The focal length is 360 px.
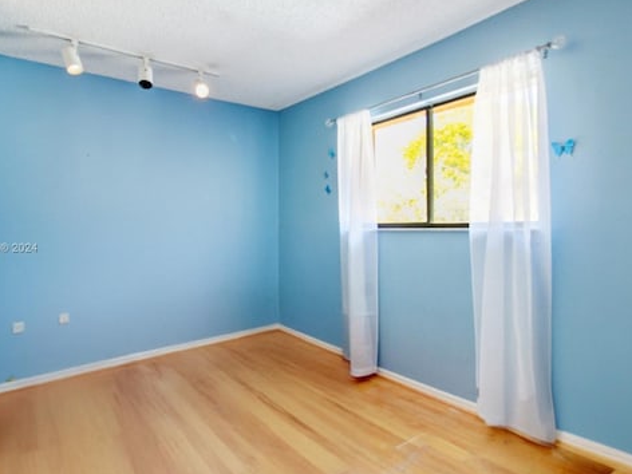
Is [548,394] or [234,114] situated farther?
[234,114]

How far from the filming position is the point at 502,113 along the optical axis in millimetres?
2243

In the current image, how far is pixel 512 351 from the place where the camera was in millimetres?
2197

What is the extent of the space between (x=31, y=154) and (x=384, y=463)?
3.25 m

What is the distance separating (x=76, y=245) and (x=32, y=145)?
836 mm

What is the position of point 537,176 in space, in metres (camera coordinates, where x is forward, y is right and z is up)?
(2.13, 1.23, 0.33)

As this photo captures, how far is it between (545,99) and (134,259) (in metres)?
3.27

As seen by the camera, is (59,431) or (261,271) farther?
(261,271)

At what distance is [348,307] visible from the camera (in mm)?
3124

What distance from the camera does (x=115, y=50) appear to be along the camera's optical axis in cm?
263

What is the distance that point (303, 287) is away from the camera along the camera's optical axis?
391 cm

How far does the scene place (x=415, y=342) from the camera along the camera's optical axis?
2804 millimetres

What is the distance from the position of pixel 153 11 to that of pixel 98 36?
1.88ft

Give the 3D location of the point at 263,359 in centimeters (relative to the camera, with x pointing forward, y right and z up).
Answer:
(327, -49, -113)

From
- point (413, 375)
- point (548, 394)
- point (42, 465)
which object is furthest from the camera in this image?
point (413, 375)

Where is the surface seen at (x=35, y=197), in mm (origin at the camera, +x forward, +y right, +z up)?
(2737, -2204, 306)

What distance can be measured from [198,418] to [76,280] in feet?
5.36

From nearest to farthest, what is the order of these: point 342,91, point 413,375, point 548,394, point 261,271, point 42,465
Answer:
point 42,465
point 548,394
point 413,375
point 342,91
point 261,271

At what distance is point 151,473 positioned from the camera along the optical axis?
1.72 meters

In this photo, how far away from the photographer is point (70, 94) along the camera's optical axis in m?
2.90

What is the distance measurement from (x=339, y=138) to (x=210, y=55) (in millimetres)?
1233

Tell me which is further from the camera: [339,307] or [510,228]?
[339,307]

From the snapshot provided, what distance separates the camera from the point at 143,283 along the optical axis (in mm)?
3277
